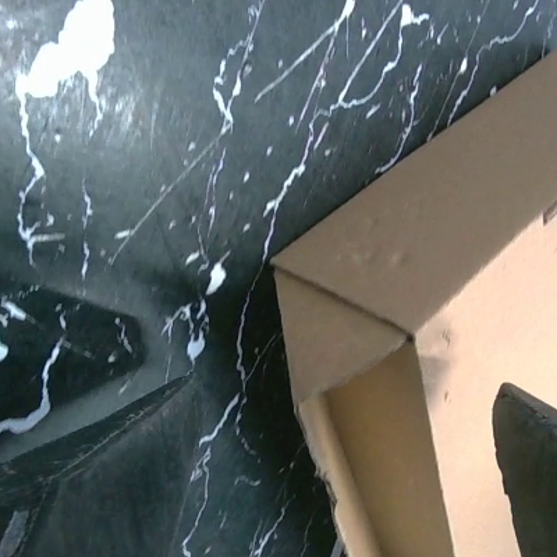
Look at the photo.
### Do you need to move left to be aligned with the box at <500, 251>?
no

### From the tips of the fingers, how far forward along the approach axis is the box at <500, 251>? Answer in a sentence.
In the pointing direction, the distance still to close between the jaws and the box at <500, 251> is 3 centimetres.

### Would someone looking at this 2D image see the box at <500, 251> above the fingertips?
Yes.

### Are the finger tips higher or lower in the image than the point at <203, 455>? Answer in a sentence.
The finger tips are higher in the image.

